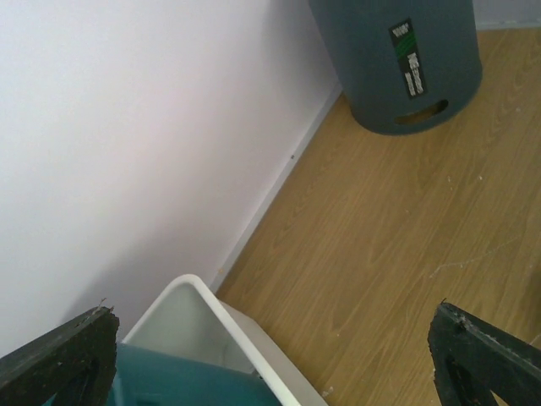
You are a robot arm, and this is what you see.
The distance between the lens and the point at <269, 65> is 56.7 cm.
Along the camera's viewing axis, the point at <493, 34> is 55.8 cm out.
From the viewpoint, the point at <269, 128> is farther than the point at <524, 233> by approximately 20.9 cm.
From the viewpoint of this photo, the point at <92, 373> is 8.3 cm away.
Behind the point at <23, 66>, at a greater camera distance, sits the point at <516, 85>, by 15.1 cm.
